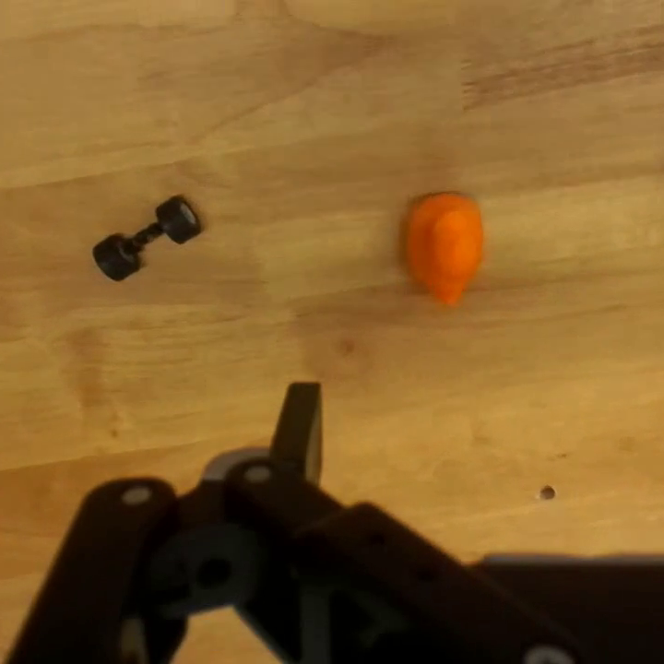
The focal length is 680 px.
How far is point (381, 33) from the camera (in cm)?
30.6
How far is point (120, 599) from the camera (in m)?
0.085
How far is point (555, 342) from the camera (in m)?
0.363
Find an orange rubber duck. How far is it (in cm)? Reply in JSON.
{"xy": [444, 231], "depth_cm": 30.0}
